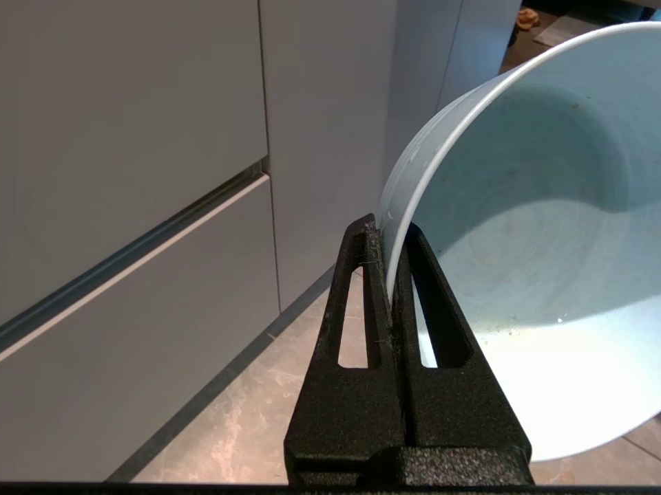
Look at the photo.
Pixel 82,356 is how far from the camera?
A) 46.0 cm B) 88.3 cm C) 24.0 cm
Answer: A) 46.0 cm
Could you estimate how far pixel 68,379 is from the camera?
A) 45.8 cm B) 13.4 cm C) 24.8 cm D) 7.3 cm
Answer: A) 45.8 cm
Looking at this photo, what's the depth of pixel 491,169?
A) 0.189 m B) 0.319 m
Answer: A) 0.189 m
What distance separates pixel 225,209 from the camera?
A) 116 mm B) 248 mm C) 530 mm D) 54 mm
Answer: C) 530 mm
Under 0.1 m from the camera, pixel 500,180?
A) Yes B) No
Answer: B) No
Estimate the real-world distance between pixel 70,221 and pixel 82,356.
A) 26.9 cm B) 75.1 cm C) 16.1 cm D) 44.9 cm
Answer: C) 16.1 cm
